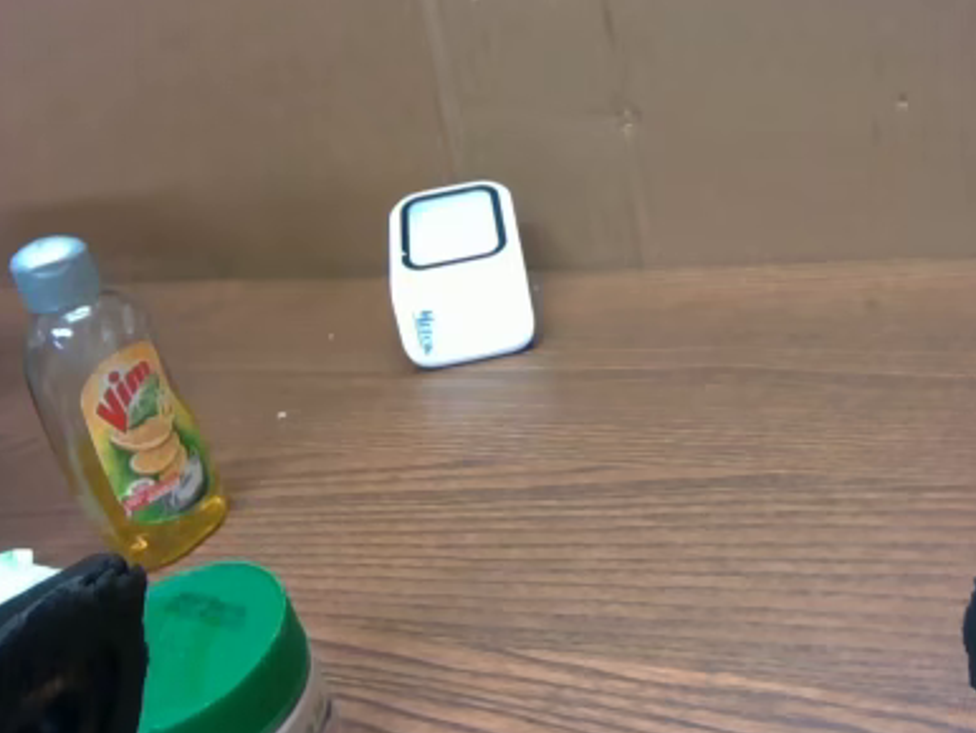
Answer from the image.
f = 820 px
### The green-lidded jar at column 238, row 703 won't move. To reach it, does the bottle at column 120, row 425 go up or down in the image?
down

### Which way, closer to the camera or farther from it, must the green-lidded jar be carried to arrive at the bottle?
farther

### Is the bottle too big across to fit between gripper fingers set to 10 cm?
no

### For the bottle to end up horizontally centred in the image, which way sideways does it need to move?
right

